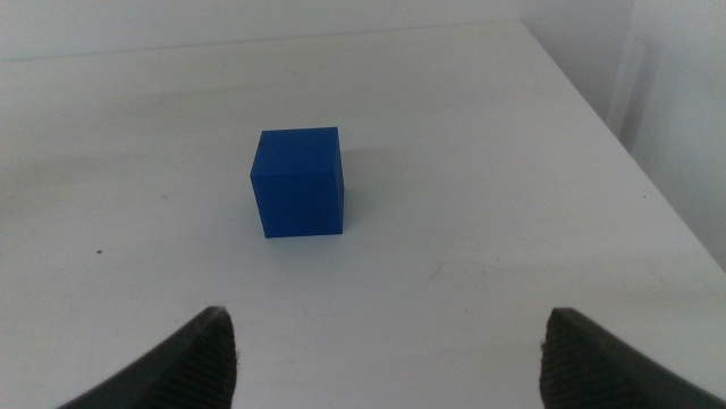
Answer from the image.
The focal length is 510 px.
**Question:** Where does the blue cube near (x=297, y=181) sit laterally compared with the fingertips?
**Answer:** Left by 4.5 centimetres.

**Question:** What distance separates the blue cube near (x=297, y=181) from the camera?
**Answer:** ~30.4 centimetres.

